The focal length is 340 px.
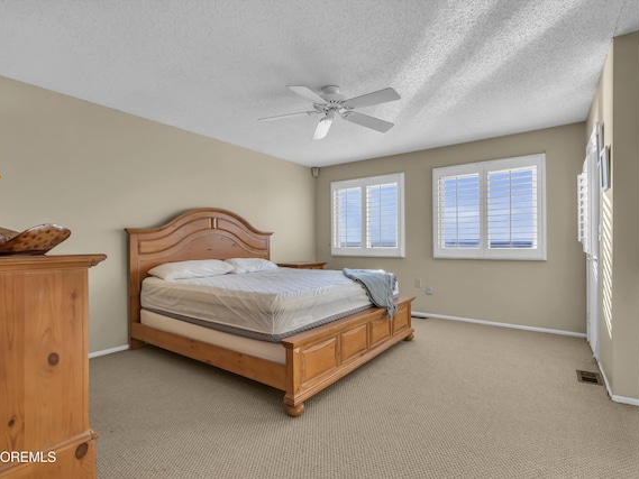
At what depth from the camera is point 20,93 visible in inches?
110

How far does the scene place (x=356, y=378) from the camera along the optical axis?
281cm

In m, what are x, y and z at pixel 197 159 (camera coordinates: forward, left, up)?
(4.22, 1.53, 0.99)

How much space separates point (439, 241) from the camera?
16.3 ft

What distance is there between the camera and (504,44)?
7.88ft

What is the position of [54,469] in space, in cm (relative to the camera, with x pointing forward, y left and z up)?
(100, 80, -69)

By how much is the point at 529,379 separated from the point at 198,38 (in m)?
3.53

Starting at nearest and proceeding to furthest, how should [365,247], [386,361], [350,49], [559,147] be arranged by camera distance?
[350,49]
[386,361]
[559,147]
[365,247]

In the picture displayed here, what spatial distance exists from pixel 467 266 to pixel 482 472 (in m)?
3.37

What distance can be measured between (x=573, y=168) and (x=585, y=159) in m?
0.47

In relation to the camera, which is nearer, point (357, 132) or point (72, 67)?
point (72, 67)

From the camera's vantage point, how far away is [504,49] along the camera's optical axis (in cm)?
247

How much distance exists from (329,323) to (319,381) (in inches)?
18.5

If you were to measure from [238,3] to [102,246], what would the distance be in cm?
260

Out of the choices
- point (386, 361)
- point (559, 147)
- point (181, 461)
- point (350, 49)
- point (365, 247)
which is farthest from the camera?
point (365, 247)

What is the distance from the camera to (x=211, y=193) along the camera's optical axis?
4409 mm

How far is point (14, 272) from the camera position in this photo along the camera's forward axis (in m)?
0.93

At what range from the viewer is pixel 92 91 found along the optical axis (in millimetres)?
3000

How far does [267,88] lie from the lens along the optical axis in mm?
2966

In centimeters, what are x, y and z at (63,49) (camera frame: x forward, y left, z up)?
(234, 180, 133)

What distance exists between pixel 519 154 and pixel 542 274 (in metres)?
1.49

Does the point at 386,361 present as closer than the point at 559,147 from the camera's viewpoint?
Yes
